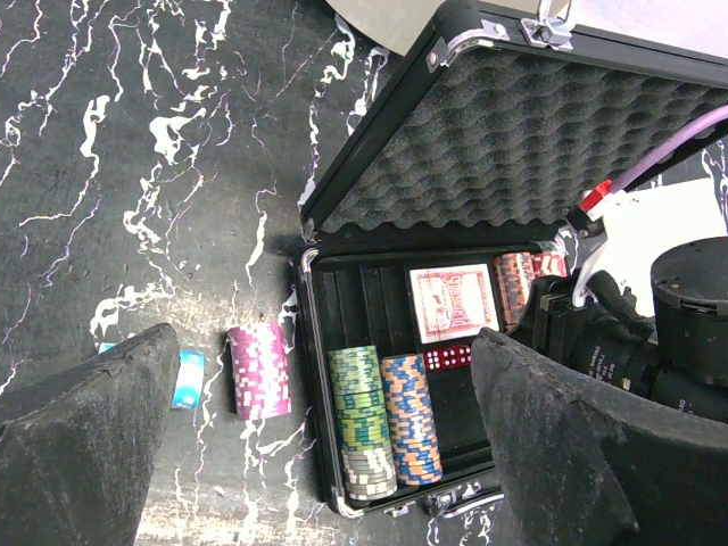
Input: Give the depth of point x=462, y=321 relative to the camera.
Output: 45 cm.
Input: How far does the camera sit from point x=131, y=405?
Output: 11 cm.
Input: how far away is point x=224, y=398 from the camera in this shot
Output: 36 cm.
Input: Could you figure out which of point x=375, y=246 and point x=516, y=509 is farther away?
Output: Point x=375, y=246.
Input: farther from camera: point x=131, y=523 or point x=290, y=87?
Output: Point x=290, y=87.
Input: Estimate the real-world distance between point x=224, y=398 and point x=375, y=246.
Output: 17 cm.
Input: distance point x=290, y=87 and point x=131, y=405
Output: 39 cm.
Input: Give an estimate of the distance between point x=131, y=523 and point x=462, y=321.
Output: 37 cm.
